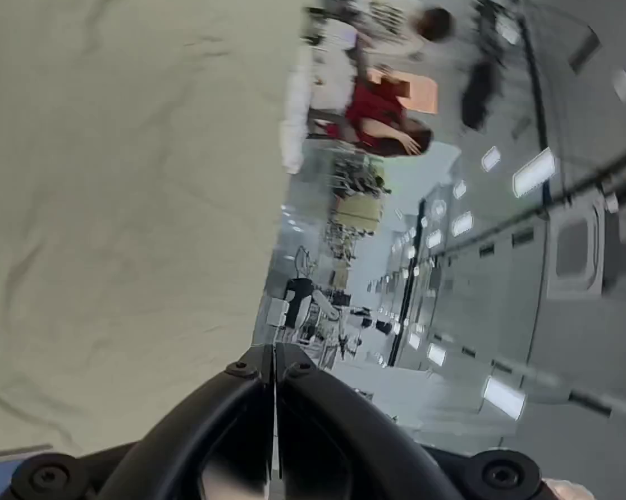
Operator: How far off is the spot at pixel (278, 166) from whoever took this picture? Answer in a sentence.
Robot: The spot at pixel (278, 166) sits 830 millimeters from the camera.
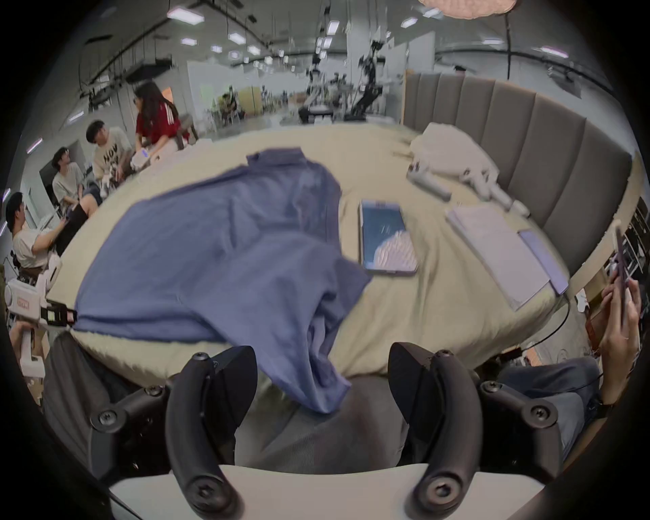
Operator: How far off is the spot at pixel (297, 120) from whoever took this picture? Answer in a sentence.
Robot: The spot at pixel (297, 120) sits 3633 millimeters from the camera.
